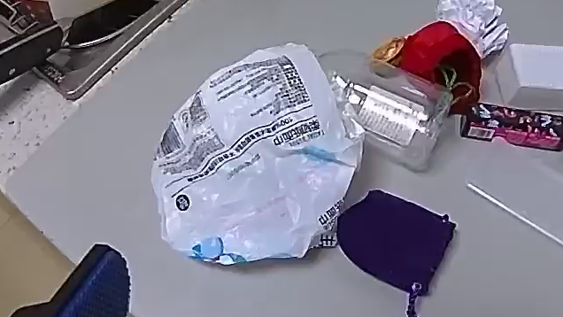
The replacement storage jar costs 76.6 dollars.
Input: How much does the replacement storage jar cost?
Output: 76.6 dollars
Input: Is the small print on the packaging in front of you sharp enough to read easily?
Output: No, the image is soft and the small print is blurry.
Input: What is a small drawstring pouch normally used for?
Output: holding small items
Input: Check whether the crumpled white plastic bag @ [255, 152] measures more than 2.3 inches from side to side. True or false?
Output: true
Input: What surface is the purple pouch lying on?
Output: a grey tabletop
